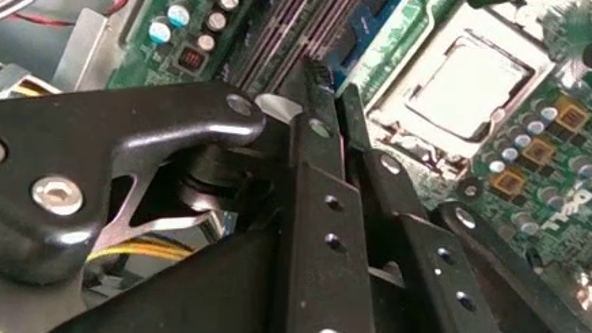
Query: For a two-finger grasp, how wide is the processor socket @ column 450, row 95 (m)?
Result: 0.056
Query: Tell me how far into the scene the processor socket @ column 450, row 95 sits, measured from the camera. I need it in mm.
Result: 206
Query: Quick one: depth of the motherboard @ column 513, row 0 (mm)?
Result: 191
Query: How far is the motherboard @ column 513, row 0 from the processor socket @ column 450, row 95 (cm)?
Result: 4.1
